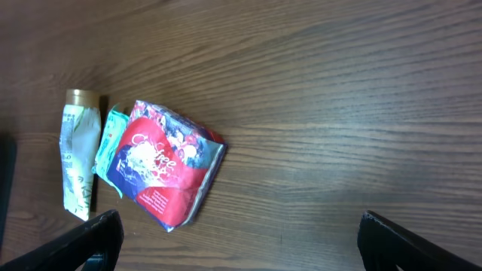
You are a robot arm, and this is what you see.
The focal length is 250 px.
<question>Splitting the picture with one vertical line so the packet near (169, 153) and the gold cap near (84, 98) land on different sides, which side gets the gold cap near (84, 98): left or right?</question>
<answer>Left.</answer>
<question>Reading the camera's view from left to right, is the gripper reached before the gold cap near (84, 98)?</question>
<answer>No.</answer>
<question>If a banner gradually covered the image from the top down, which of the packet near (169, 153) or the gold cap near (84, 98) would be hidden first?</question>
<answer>The gold cap.</answer>
